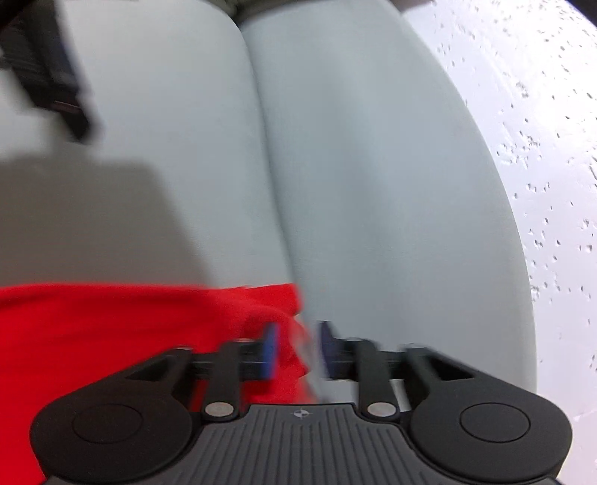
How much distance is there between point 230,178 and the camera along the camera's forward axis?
26.3cm

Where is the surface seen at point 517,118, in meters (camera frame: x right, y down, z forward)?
(0.374, -0.250, 0.328)

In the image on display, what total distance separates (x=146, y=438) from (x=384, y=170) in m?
0.351

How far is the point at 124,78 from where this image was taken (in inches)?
6.91

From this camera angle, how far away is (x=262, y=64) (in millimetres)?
376

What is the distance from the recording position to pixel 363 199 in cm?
33.1

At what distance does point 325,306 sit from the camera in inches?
13.02

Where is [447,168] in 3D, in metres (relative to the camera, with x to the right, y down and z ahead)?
(0.184, -0.119, 0.307)

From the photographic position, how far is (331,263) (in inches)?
13.19

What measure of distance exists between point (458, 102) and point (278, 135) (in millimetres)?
285

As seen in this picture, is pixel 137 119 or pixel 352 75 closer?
pixel 137 119

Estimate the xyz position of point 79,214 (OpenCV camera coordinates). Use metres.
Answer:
(-0.150, -0.032, 0.139)

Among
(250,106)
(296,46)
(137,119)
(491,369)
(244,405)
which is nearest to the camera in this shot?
(244,405)

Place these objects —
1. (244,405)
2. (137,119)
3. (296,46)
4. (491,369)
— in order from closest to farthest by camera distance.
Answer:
1. (244,405)
2. (137,119)
3. (491,369)
4. (296,46)

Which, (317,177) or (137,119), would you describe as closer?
(137,119)

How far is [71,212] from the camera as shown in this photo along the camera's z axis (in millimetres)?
134

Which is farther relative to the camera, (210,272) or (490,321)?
(490,321)

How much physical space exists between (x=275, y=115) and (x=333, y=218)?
0.179 metres

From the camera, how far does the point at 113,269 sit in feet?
0.508

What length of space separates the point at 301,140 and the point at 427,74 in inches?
9.24

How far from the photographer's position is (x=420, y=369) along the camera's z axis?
0.236ft

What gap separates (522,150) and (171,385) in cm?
53.5

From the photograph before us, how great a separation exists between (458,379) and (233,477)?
0.060 meters
